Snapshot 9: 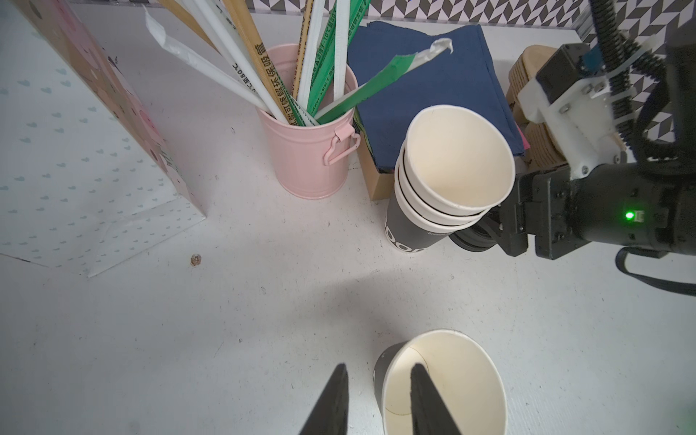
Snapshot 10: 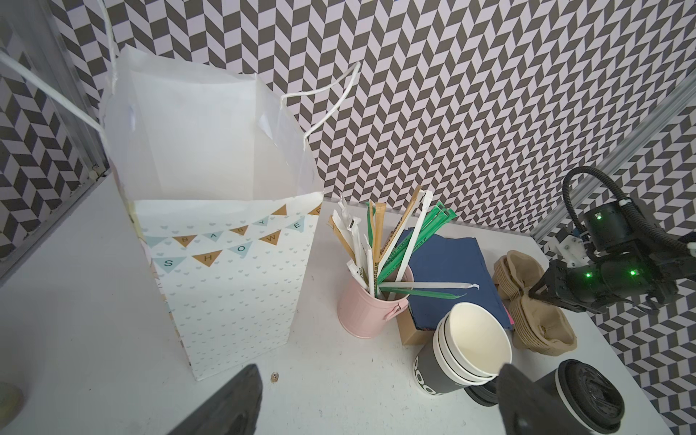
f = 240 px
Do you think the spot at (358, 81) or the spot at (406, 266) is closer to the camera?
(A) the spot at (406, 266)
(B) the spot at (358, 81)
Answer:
A
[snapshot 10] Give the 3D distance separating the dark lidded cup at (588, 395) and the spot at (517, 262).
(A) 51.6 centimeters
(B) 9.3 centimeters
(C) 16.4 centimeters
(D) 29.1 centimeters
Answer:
D
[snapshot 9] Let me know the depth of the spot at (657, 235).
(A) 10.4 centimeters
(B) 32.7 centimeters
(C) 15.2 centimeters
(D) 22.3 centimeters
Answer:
C
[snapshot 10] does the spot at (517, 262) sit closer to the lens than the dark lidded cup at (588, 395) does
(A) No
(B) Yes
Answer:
A
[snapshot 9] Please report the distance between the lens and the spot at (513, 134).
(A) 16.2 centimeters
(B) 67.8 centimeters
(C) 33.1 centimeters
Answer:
C
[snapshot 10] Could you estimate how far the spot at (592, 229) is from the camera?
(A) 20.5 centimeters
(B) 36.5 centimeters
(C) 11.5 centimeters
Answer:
B
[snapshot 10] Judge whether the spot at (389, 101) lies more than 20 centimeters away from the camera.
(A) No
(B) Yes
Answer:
B
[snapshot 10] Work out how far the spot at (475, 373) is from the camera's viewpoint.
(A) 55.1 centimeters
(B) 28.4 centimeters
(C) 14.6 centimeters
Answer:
B
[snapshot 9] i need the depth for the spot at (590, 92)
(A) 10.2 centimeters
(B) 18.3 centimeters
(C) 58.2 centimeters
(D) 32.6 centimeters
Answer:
B
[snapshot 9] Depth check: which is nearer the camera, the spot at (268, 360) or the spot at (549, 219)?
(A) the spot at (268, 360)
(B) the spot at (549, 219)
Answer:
B
